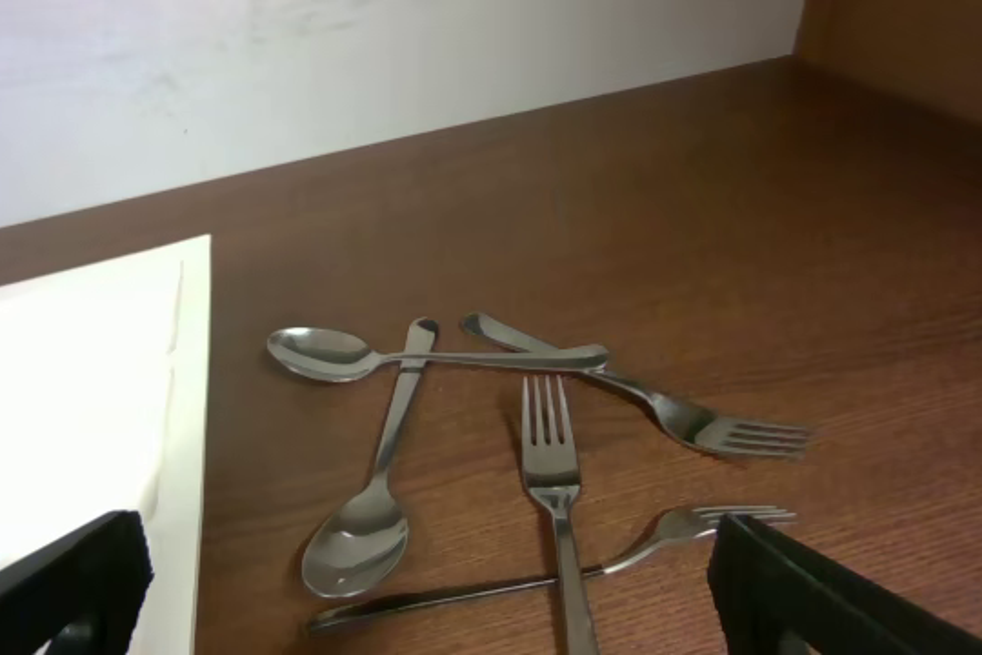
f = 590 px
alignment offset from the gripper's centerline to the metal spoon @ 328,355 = 58 millimeters to the left, then 92 millimeters down
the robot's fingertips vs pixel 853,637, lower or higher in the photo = higher
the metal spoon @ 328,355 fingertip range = 266 millimeters
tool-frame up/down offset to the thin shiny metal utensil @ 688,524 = 109 millimeters down
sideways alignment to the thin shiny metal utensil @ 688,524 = 112 millimeters to the right
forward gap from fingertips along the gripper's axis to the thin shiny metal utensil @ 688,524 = 121 millimeters
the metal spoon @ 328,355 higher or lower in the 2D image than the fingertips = higher
